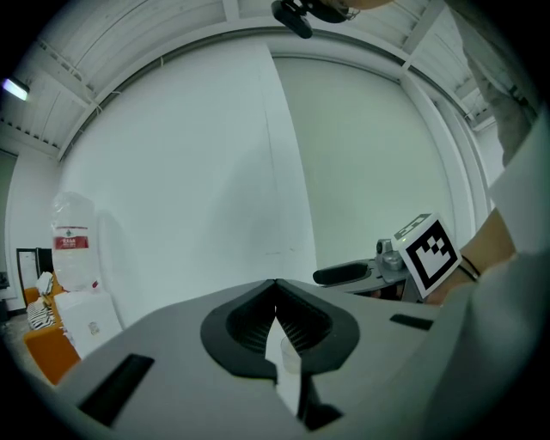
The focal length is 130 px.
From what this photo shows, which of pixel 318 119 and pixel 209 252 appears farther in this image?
pixel 318 119

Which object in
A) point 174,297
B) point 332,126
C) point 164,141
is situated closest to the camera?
point 174,297

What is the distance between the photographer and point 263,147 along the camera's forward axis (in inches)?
16.43

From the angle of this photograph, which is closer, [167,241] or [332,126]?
[167,241]

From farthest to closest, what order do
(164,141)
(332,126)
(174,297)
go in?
1. (332,126)
2. (164,141)
3. (174,297)

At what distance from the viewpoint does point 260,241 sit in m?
0.388

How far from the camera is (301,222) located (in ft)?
1.289

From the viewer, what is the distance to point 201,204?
0.399m

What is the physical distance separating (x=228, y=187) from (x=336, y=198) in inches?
18.30

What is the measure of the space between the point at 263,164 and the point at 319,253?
422 mm

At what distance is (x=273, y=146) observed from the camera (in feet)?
1.370

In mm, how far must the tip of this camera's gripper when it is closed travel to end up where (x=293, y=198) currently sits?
315

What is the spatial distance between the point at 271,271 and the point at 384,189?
0.714 metres

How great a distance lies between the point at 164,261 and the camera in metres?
0.380

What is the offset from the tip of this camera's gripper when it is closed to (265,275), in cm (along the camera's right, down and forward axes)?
(-3.6, 12.1, 26.7)

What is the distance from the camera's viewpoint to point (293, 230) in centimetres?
39.0

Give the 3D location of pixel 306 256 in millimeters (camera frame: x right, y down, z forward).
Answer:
(96, 117, 383)

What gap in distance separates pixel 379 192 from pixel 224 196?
73.9 centimetres

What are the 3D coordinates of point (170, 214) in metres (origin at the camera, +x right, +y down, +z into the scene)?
(-0.377, -0.014, 0.396)

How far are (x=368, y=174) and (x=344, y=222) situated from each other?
1.015 feet

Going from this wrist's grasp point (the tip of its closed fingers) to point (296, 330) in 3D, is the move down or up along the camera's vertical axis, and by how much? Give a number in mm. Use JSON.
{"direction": "down", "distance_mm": 24}

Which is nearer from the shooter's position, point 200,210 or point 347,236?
point 200,210

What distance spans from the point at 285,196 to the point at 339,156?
426 millimetres

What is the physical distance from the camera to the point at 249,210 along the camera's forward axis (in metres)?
0.397

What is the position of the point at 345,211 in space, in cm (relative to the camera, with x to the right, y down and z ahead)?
(32.8, -3.0, 55.7)

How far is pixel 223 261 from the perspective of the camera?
382 millimetres

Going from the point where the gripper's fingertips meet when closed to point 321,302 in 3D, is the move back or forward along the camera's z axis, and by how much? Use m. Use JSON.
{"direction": "back", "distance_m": 0.044}
